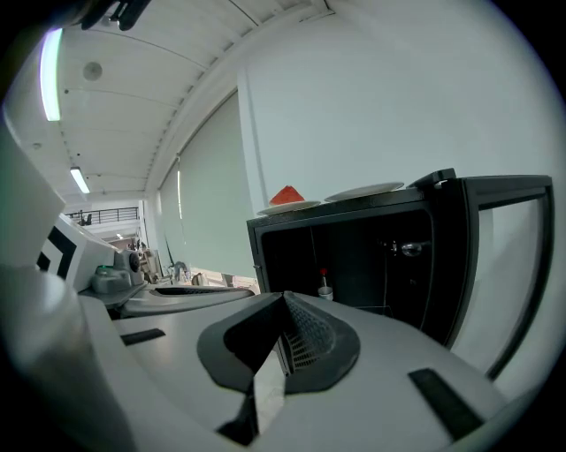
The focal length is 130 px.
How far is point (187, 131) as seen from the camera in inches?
56.78

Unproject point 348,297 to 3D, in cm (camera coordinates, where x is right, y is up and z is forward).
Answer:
(27.5, -29.8, 49.4)

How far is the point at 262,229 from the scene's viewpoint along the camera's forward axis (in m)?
0.285

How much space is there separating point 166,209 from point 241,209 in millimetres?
2504

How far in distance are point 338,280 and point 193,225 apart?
1.789 m

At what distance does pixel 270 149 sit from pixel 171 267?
2907 millimetres

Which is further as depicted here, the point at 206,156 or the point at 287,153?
the point at 206,156

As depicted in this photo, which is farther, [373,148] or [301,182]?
[301,182]

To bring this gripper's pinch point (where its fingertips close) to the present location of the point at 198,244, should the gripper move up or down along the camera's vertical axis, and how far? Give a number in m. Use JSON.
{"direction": "down", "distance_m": 0.170}

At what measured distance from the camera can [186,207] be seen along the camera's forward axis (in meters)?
1.657

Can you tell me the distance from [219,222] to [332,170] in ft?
3.603

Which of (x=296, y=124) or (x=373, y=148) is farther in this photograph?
(x=296, y=124)

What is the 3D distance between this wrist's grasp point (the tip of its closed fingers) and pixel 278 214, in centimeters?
17.3

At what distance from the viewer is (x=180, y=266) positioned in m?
1.918

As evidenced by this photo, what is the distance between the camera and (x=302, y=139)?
59.1cm

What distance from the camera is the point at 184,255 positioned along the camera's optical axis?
1.899 metres

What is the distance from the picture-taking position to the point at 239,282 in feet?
4.093

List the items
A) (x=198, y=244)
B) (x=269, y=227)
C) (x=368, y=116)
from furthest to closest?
(x=198, y=244) → (x=368, y=116) → (x=269, y=227)

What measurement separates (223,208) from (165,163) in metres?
2.201

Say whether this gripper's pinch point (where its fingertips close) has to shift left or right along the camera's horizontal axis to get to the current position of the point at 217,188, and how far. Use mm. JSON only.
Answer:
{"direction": "left", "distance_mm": 644}

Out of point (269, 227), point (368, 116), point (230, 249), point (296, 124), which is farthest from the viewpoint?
point (230, 249)

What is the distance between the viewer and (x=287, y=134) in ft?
2.056

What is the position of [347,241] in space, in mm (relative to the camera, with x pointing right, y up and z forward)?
(244, -57, 486)

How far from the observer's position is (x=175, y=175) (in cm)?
187.9

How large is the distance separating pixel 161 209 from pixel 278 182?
11.483ft

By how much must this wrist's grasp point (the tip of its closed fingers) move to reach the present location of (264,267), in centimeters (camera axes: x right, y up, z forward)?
(-3.6, -3.9, 18.7)

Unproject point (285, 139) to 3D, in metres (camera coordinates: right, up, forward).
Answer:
(0.007, 0.465, 0.639)
